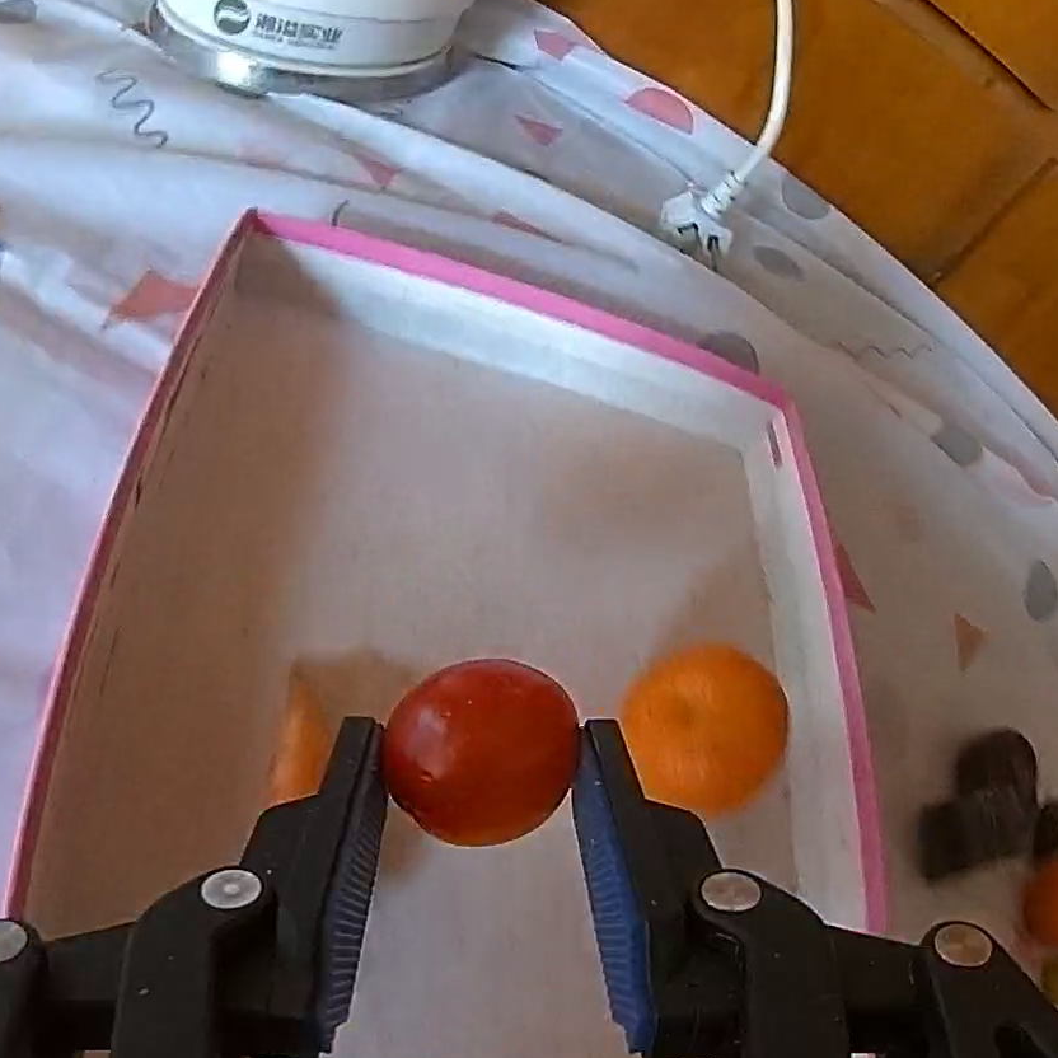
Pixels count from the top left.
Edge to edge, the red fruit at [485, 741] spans 3 cm.
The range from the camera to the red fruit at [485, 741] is 11 cm.
